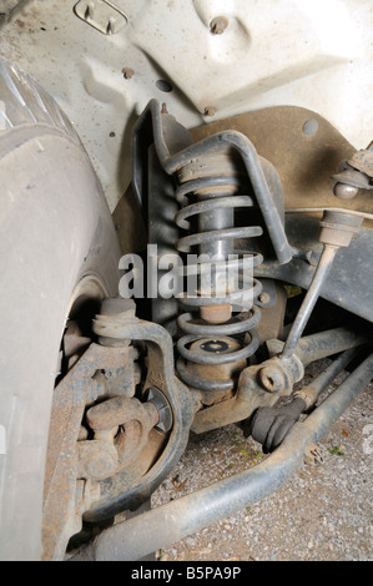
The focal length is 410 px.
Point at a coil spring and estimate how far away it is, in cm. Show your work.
Position in the image: (240, 322)
Opposite edges: (215, 177), (215, 389)
Apparent size = 389 - 177 = 212 px
Physical size ≈ 33.0 cm
Distance = focal length * physical size / apparent size = 410 * 33.0 / 212 = 63.8 cm
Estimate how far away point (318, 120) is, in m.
0.706
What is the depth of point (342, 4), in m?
0.609
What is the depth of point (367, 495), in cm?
88.5
